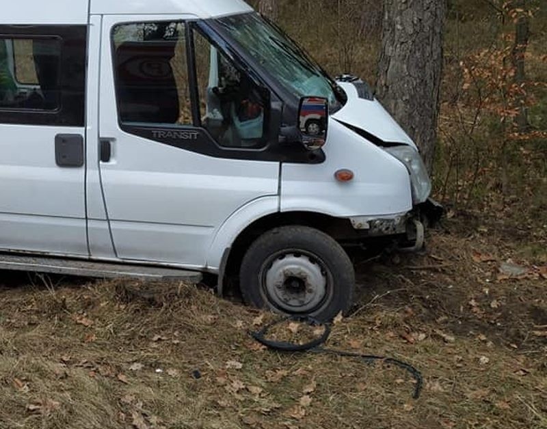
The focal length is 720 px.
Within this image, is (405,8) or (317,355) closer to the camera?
(317,355)

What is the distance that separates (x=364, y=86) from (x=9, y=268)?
3033 millimetres

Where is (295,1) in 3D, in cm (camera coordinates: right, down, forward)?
(40, -394, 1333)

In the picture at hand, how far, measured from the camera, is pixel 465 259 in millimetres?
6082

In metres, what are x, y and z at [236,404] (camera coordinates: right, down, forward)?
(-0.20, 1.03, 3.91)

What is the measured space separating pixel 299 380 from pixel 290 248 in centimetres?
96

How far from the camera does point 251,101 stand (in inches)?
183

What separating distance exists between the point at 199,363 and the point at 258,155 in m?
1.36

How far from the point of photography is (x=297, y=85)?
15.8 feet

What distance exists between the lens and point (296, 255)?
190 inches

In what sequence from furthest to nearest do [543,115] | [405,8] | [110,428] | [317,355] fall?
1. [543,115]
2. [405,8]
3. [317,355]
4. [110,428]

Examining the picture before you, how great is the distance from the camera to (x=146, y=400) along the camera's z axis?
388 cm

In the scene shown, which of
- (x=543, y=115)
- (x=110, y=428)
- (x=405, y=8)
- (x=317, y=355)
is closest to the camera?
(x=110, y=428)

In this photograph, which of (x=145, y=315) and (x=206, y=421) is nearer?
(x=206, y=421)

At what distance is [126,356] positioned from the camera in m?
4.38

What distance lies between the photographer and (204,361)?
14.3 feet

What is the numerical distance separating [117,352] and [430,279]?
8.47 ft

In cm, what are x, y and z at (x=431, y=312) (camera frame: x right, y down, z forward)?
(114, 71, 520)

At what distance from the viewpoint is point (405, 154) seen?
16.1 ft

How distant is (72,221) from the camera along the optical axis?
494 cm

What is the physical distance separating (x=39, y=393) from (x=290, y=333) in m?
1.60

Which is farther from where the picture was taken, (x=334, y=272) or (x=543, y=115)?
(x=543, y=115)

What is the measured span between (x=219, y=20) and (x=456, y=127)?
5502 millimetres
